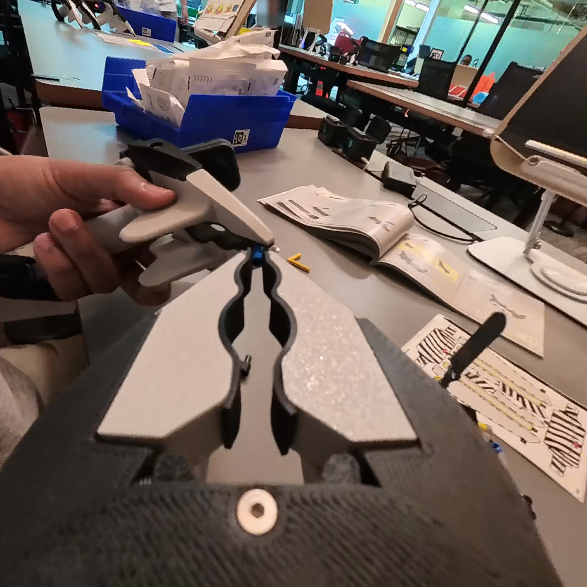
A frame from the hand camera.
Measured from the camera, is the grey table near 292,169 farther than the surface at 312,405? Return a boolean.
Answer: True
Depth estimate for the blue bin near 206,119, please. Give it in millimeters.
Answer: Approximately 495 millimeters
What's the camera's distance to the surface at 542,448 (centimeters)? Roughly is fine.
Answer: Approximately 27 centimeters
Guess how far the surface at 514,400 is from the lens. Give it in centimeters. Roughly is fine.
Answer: Approximately 31 centimeters
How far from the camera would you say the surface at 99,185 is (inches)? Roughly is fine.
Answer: Approximately 7 inches
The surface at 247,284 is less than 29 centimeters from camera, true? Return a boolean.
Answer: True
